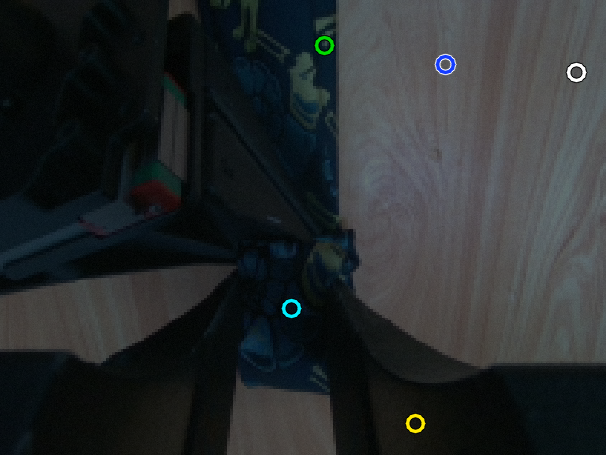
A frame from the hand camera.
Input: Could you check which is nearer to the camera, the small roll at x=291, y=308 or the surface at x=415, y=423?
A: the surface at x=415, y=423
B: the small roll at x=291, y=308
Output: A
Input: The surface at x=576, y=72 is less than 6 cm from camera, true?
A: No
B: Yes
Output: A
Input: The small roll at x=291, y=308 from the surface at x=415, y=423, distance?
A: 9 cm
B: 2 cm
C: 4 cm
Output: A
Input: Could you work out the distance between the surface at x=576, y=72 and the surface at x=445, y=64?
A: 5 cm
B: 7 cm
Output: A
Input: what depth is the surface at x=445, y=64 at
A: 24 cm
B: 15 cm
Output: B
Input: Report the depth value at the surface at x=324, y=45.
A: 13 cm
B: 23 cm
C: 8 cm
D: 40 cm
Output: A
